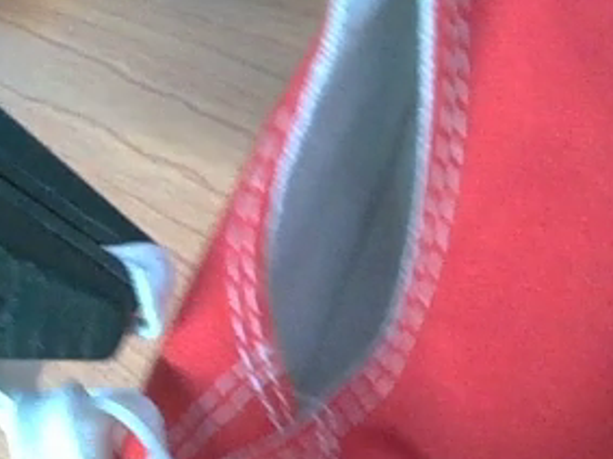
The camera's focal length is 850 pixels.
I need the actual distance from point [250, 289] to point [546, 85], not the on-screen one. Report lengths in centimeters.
4.6 cm
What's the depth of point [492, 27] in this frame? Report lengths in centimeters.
11.2 cm
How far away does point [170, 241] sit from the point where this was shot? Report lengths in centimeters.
21.1 cm
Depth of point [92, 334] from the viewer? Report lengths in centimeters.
11.2 cm
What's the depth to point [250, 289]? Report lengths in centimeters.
11.3 cm
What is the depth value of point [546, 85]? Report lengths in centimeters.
11.1 cm
